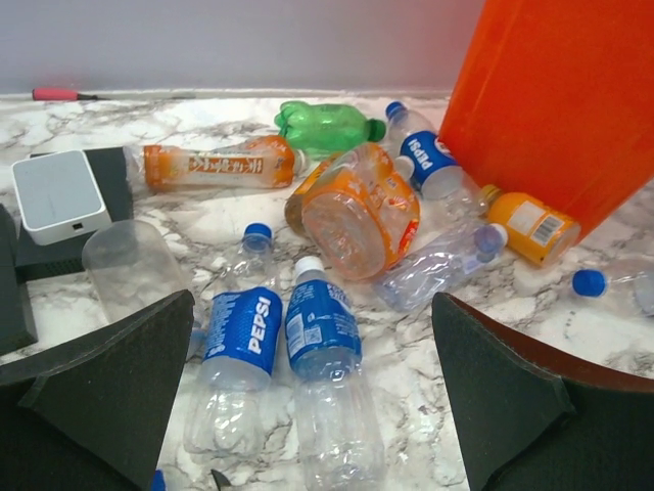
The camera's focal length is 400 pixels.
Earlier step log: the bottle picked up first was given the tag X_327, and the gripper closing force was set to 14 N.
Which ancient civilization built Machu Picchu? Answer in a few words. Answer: The Inca.
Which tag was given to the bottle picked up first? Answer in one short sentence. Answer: The bottle picked up first was given the tag X_327.
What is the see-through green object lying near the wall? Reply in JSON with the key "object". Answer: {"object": "plastic bottle"}
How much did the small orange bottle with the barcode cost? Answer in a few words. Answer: Can't tell from the photo.
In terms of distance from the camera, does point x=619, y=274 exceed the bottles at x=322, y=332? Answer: yep
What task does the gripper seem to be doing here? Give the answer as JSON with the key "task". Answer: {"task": "picking up or sorting empty plastic bottles"}
